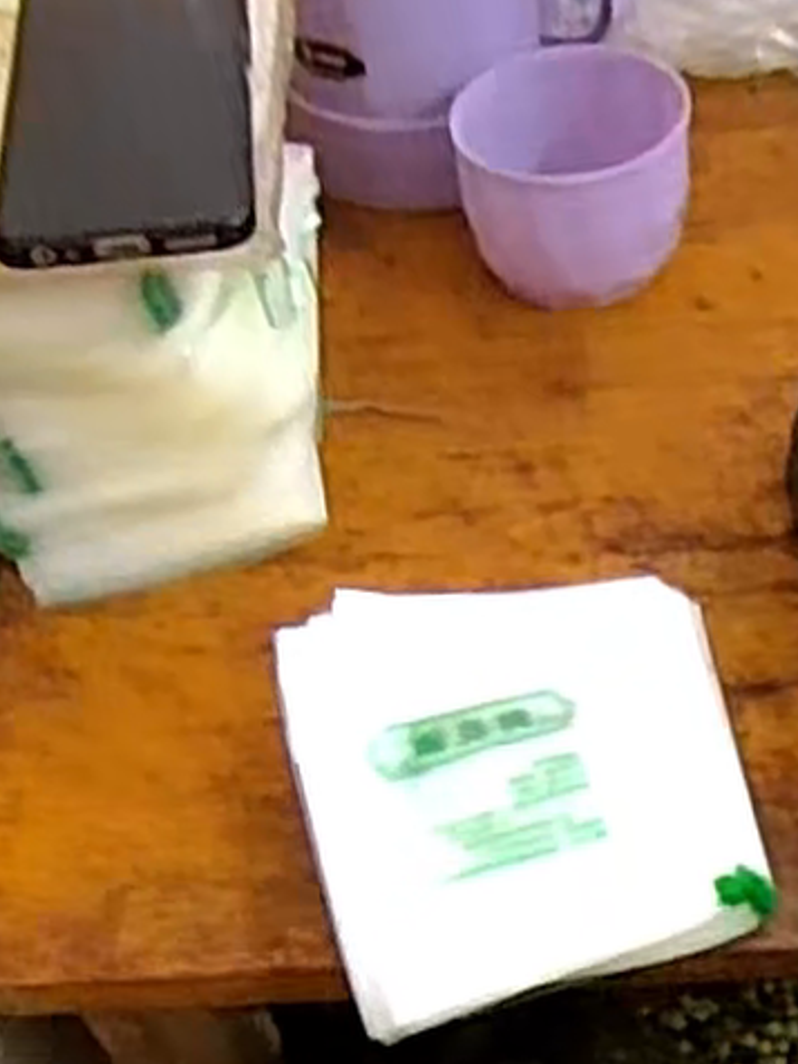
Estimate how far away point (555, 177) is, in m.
0.630
